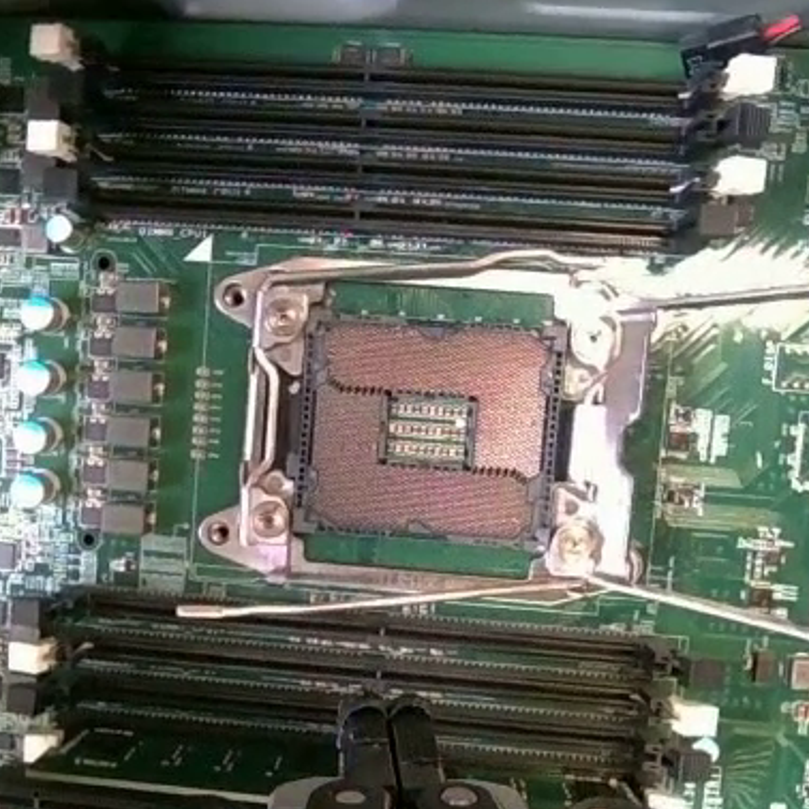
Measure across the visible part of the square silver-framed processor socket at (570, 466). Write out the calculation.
Physical size ≈ 7.3 cm
Edge pixels: (561, 579), (587, 259)
Apparent size = √((587 − 561)² + (579 − 259)²) = 321 px
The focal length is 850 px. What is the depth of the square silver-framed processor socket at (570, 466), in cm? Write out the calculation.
Depth = focal length × physical size / apparent size = 850 × 7.3 / 321 = 19.3 cm
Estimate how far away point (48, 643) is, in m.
0.19
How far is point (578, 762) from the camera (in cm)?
19.6
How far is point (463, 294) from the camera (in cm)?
19.6
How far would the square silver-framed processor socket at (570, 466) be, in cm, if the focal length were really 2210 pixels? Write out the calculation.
Depth = focal length × physical size / apparent size = 2210 × 7.3 / 321 = 50.3 cm
